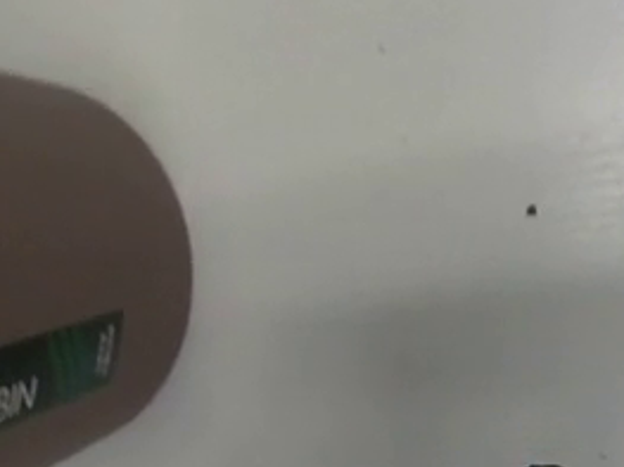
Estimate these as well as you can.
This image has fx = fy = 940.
[request] Range to the spot at (x=243, y=449)? Tell me briefly.
[reply] 14.4 inches.
[request] Depth of the spot at (x=288, y=344) from the viewer? Tell me briefly.
[reply] Looks like 14.0 inches.
[request] Camera distance of the spot at (x=141, y=352)? Tell me briefly.
[reply] Close to 13.4 inches.
[request] Distance from camera to the spot at (x=395, y=193): does it exceed 30 inches? Write 1 for yes and 0 for no.
[reply] 0
[request] Can you tell how far the spot at (x=319, y=354) is from the camera? Tell me briefly.
[reply] Looks like 13.9 inches.
[request] Estimate the camera's range to the spot at (x=554, y=200). Tell me briefly.
[reply] The camera is 12.5 inches from the spot at (x=554, y=200).
[request] Tell me the distance between the camera and the spot at (x=596, y=10). Tell me briefly.
[reply] Maybe 12.2 inches.
